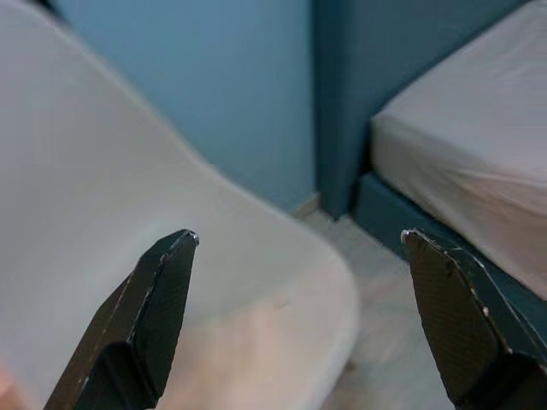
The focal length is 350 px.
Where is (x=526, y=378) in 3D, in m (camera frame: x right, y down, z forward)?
(0.046, 0.032, 0.064)

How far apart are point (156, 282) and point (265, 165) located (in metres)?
0.735

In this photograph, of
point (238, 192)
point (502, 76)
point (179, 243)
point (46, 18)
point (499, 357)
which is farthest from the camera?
point (502, 76)

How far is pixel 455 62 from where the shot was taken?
84.8cm

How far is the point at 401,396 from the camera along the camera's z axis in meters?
0.775

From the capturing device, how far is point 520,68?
2.645 feet

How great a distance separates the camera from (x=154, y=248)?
0.091 metres

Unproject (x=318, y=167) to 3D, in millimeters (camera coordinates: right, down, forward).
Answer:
(109, -95, 930)

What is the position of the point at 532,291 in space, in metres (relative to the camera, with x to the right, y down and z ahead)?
(0.478, 0.166, 0.654)

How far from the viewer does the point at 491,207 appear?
2.030 ft

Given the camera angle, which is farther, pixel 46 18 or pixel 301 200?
pixel 301 200

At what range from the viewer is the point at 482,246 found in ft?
2.232

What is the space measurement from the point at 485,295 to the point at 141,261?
0.256 ft

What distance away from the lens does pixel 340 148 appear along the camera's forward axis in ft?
2.709

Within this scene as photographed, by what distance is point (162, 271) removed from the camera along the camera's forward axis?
8.2 centimetres

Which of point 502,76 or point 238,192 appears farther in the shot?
point 502,76

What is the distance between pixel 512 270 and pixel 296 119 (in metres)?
0.526

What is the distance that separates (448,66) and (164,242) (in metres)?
0.933

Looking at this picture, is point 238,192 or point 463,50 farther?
point 463,50

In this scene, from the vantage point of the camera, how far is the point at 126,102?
0.474m

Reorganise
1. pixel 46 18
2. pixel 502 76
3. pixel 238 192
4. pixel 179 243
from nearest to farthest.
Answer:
pixel 179 243 → pixel 46 18 → pixel 238 192 → pixel 502 76

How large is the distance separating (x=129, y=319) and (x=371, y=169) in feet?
2.826

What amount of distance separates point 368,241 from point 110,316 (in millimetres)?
990
